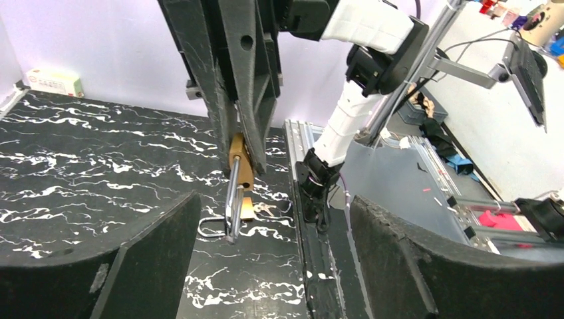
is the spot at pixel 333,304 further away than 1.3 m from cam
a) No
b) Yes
a)
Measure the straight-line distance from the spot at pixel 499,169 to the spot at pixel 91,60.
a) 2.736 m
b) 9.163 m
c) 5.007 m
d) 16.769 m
a)
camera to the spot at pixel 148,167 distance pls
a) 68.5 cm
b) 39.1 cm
a)
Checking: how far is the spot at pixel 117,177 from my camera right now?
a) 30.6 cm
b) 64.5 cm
b)
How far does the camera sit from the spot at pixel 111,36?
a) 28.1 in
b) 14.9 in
a)
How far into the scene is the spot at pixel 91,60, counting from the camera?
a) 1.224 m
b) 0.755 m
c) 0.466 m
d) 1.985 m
b)
